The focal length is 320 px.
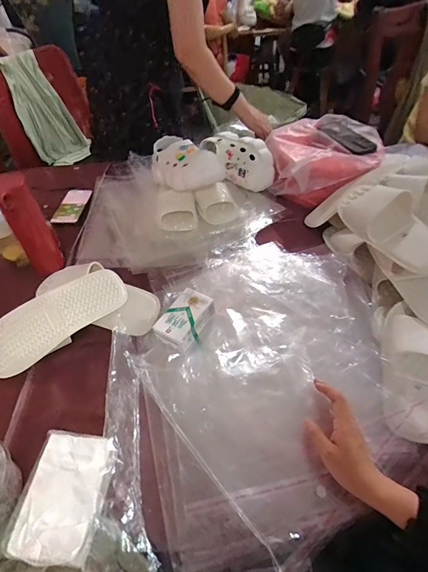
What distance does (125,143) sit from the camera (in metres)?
1.053

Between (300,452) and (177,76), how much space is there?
3.378 feet

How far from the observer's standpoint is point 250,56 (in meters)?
2.235

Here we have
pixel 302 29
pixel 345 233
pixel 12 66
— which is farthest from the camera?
pixel 302 29

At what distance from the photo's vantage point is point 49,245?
67.5cm

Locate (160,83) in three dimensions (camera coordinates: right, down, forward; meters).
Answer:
(-0.161, -0.610, 0.965)

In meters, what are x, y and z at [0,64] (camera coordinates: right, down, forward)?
(-0.800, -0.827, 1.198)

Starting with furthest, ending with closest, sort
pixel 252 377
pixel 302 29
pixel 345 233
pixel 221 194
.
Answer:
pixel 302 29 > pixel 221 194 > pixel 345 233 > pixel 252 377

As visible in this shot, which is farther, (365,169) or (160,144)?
(160,144)

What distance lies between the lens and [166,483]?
0.439 meters

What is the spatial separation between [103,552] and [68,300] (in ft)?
1.242

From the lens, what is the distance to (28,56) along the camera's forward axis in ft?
4.062

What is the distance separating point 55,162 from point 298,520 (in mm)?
1558

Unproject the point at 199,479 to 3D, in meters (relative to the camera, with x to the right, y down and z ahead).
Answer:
(-0.019, 0.261, 0.433)

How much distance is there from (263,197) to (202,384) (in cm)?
52.5

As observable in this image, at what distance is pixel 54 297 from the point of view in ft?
1.908

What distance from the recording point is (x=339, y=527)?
406 millimetres

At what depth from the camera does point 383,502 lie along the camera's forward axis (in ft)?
1.277

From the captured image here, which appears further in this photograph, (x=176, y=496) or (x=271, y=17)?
(x=271, y=17)

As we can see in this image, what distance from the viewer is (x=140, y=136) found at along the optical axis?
1062 millimetres

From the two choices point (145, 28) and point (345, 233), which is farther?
point (145, 28)

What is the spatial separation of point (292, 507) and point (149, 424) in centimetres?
23.0

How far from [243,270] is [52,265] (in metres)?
0.416
